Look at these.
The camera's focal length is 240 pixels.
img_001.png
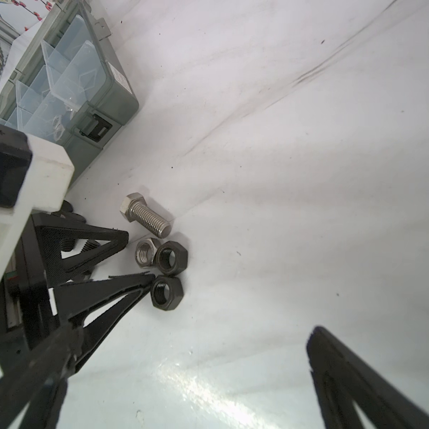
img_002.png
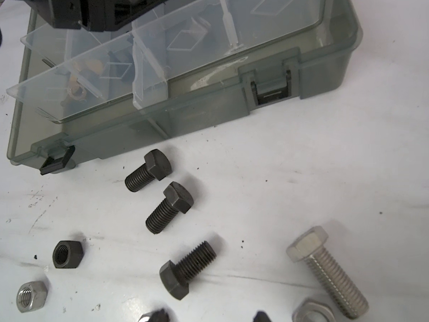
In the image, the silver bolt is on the right.
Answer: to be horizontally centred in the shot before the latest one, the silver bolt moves right.
